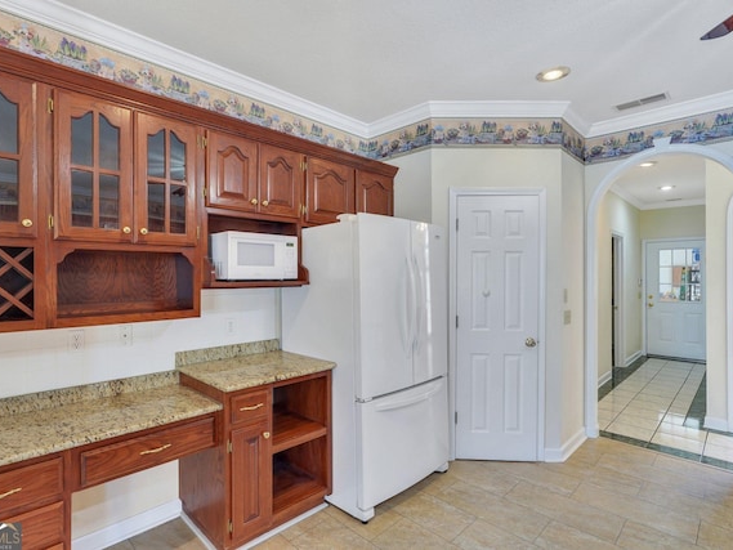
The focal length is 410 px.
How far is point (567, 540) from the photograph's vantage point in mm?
2238

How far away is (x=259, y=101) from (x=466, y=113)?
154 cm

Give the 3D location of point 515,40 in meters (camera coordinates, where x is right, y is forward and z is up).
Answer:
(0.82, 2.28, 1.30)

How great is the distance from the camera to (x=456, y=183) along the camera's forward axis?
3149 mm

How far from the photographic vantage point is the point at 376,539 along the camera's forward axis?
2.23 metres

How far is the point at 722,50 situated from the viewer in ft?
7.96

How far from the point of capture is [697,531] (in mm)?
2335

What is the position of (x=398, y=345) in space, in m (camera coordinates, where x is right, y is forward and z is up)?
(0.20, 2.52, -0.44)

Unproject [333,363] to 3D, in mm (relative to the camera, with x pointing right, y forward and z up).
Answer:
(-208, 2476, -544)

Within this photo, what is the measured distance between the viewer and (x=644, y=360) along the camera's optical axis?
269 inches

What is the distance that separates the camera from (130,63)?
7.34 ft

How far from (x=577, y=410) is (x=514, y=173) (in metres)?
2.08

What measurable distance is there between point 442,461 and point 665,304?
6.13 m

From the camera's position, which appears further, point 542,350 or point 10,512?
point 542,350

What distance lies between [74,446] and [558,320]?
3138 mm

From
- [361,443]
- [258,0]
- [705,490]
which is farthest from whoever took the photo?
[705,490]

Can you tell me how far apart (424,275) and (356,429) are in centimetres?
106

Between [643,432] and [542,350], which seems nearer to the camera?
[542,350]

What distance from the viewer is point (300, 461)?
106 inches

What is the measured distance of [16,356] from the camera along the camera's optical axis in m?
1.83

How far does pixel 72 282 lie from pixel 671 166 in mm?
5662

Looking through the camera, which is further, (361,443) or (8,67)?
(361,443)

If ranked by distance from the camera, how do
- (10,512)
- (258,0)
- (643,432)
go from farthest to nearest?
1. (643,432)
2. (258,0)
3. (10,512)
